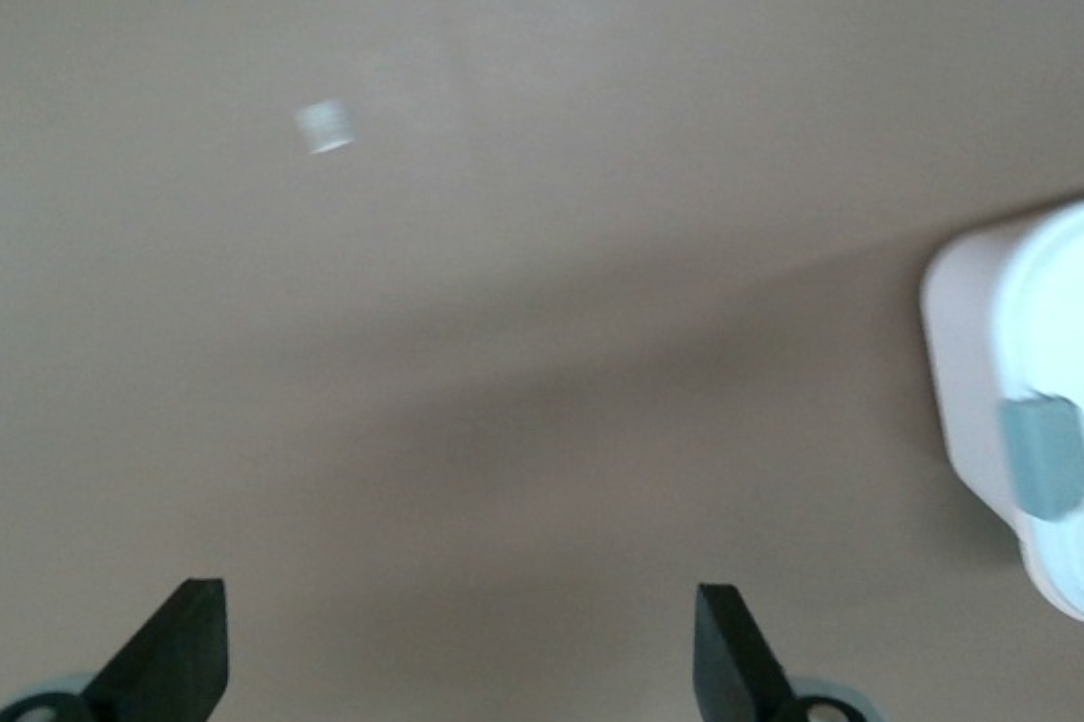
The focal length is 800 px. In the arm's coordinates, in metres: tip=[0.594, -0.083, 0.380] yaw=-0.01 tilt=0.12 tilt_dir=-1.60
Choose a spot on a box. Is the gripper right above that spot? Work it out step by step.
Box: at (1062, 415)
Where the gripper would land: (499, 278)
Offset right in the image ~ 0.281 m
Offset up in the image ~ -0.048 m
Image right, in the arm's axes = (cos(yaw), sin(yaw)) = (cos(-0.01), sin(-0.01)) = (1.000, -0.010)
Image up, in the arm's axes = (-sin(yaw), cos(yaw)) = (0.010, 1.000)
Move = offset right * image right + offset up * image up = 0.281 * (1.000, -0.010) + (-0.048) * (0.010, 1.000) = (0.281, -0.051) m
Target = tip + move = (0.594, -0.083) + (0.281, -0.051) = (0.875, -0.134) m
Distance to move = sqrt(0.281**2 + (-0.051)**2) = 0.286 m
Lined up (within 0.02 m)? 0.286 >= 0.02, so no
